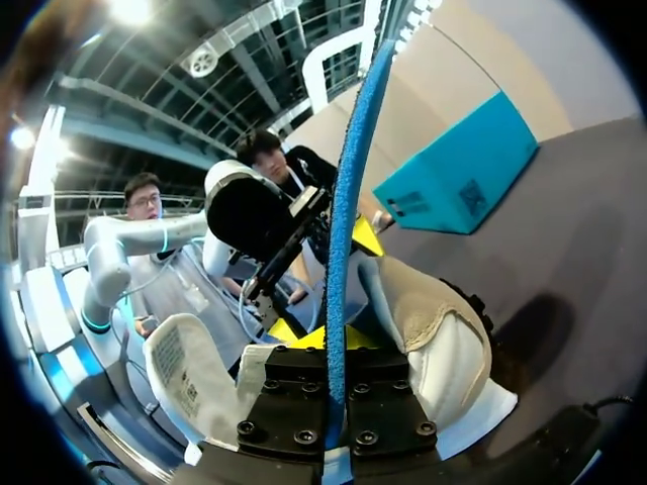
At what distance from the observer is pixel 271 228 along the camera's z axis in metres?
0.210

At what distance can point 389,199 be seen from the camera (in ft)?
1.679

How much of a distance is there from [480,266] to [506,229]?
0.066 meters

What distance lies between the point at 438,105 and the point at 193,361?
2.469 m

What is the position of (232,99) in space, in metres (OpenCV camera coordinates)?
(-2.396, -3.374, 3.504)

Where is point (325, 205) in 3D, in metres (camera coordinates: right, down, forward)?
(-0.013, -0.042, 0.204)

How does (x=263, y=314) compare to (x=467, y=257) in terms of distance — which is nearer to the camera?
(x=263, y=314)

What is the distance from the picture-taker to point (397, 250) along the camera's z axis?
0.484 meters

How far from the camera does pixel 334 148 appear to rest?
73.60 inches

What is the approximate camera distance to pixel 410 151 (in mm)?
1838

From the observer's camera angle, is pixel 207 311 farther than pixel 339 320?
Yes

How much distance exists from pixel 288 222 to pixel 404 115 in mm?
2160

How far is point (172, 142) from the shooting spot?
128.76 inches

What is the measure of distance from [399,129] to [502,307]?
83.26 inches

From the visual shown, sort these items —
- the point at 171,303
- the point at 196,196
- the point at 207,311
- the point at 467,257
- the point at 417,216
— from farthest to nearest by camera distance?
1. the point at 196,196
2. the point at 207,311
3. the point at 171,303
4. the point at 417,216
5. the point at 467,257

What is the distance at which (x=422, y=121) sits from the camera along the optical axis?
177.0cm

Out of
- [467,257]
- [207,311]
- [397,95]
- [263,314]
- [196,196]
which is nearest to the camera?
[263,314]

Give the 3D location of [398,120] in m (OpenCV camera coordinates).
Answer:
(0.604, -1.268, 1.781)

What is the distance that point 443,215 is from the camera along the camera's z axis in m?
0.319

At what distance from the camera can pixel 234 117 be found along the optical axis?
4.064 m

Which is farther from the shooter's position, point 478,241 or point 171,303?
point 171,303

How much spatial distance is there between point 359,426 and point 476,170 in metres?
0.343

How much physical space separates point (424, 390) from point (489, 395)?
0.052m
